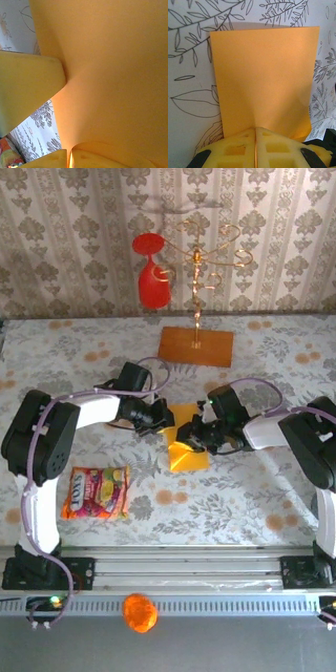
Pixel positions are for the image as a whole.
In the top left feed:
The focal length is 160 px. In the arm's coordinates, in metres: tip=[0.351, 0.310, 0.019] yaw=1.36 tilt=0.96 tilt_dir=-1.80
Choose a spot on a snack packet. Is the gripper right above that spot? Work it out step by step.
Snack packet: at (9, 156)
Where the gripper would land: (79, 151)
Offset right in the image ≈ -0.131 m
Offset up in the image ≈ -0.100 m
Image right, in the arm's axes = (cos(yaw), sin(yaw)) = (cos(1.36), sin(1.36)) = (0.209, 0.978)
Image up, in the arm's axes = (-sin(yaw), cos(yaw)) = (-0.978, 0.209)
Move = offset right * image right + offset up * image up = -0.131 * (0.209, 0.978) + (-0.100) * (-0.978, 0.209) = (0.070, -0.149) m
Target = tip + move = (0.351, 0.310) + (0.070, -0.149) = (0.421, 0.161) m
Distance to move = sqrt(0.070^2 + (-0.149)^2) = 0.165 m
Lined up (within 0.02 m)? 0.165 >= 0.02, so no
